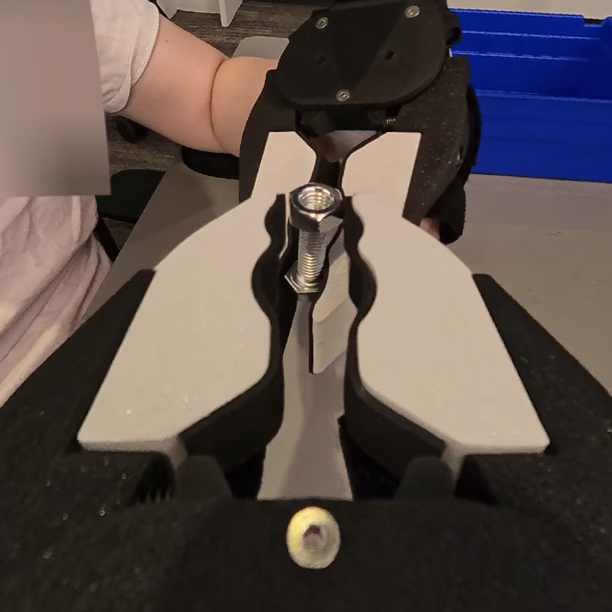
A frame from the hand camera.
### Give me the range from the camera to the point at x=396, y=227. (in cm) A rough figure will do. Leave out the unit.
11

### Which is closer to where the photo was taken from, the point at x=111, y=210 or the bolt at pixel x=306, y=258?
bolt at pixel x=306, y=258

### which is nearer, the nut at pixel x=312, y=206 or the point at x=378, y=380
point at x=378, y=380

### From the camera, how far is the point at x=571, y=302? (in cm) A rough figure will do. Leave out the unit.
37

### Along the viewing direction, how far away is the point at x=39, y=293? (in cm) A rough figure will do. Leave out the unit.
36

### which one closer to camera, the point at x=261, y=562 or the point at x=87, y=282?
point at x=261, y=562

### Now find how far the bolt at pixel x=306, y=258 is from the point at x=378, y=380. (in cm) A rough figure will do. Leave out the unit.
8

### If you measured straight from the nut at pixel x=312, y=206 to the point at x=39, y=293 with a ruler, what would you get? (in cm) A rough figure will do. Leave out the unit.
31

